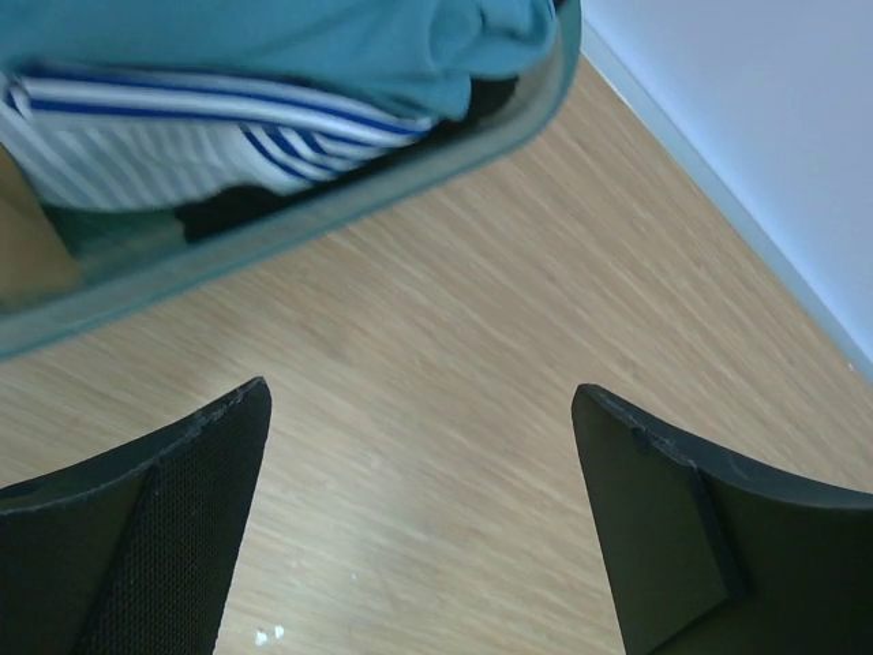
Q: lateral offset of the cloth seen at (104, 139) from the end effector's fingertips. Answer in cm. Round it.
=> Left 12 centimetres
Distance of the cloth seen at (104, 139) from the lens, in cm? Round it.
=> About 19 centimetres
